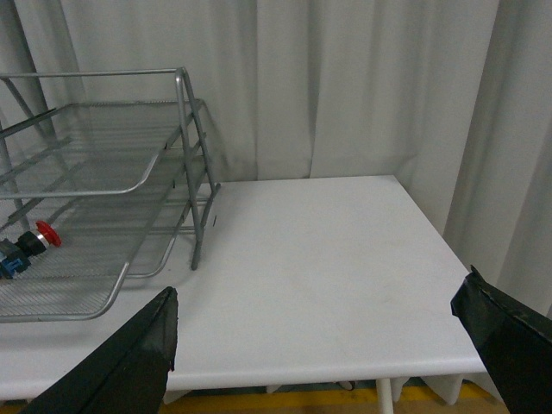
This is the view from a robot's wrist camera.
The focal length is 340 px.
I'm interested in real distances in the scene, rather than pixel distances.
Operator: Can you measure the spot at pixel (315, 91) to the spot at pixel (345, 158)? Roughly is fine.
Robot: Roughly 0.16 metres
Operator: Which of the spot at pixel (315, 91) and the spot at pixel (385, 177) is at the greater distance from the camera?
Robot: The spot at pixel (385, 177)
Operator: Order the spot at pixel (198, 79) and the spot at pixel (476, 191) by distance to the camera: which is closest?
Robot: The spot at pixel (198, 79)
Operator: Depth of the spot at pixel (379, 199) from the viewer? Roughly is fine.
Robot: Roughly 0.69 metres
